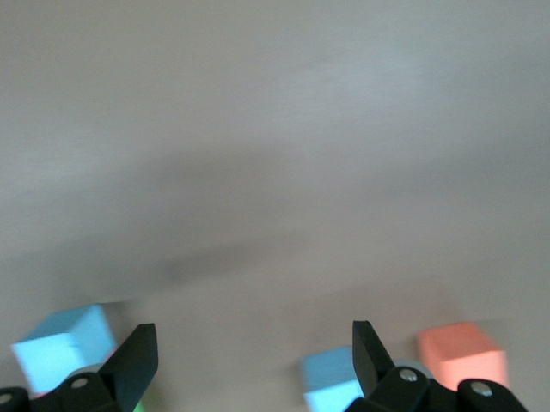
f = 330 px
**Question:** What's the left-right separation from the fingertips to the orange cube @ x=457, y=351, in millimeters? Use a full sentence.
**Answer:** The side offset from the fingertips to the orange cube @ x=457, y=351 works out to 215 millimeters to the right.

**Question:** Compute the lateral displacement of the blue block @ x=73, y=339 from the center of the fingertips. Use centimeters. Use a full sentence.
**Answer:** Measured left/right from the fingertips, the blue block @ x=73, y=339 sits 19.7 centimeters to the left.

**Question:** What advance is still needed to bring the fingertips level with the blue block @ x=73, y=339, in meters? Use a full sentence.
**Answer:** In the pointing direction, the distance still to close between the jaws and the blue block @ x=73, y=339 is 0.166 meters.

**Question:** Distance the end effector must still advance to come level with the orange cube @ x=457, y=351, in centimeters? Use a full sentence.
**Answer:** To be level with the orange cube @ x=457, y=351, the gripper must still advance 19.0 centimeters.

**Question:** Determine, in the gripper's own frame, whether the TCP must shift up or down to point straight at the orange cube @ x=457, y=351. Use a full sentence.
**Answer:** For pointing at the orange cube @ x=457, y=351, the required vertical shift in the tool frame is down.

